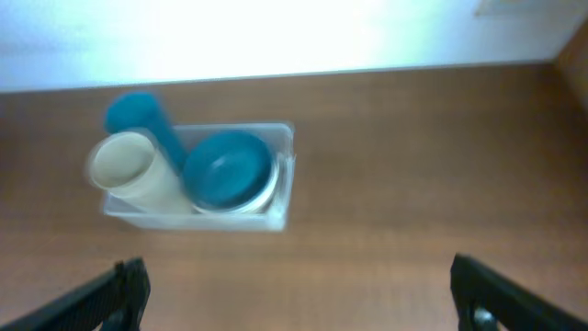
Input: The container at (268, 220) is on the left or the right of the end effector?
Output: left
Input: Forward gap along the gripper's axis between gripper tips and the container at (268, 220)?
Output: 35.4 centimeters
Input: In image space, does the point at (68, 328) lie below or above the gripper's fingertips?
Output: below
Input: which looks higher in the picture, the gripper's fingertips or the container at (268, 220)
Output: the container at (268, 220)
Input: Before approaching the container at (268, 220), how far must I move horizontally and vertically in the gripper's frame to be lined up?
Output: left: 4.1 centimeters / down: 22.8 centimeters
